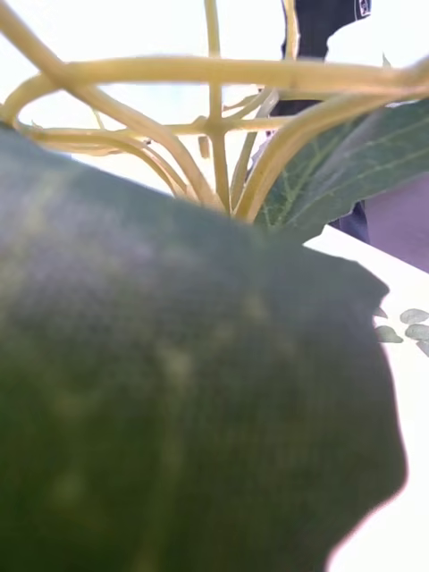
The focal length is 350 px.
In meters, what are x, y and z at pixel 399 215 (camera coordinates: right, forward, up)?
(0.986, 1.811, 0.371)

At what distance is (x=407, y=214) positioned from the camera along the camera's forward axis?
1.805 metres

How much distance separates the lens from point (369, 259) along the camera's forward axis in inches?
23.73

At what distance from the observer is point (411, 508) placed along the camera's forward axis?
0.329 m

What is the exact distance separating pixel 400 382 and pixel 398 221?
160.8cm

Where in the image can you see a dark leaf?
(180, 401)

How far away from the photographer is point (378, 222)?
1821 mm

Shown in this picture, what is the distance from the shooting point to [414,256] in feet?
5.158

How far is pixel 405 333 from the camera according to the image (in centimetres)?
46.9

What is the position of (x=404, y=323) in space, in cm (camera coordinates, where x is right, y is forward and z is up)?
(26.8, 48.2, -5.1)

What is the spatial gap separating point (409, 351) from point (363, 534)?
22.5 cm

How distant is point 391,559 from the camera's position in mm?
307

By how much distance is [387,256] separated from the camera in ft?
1.959
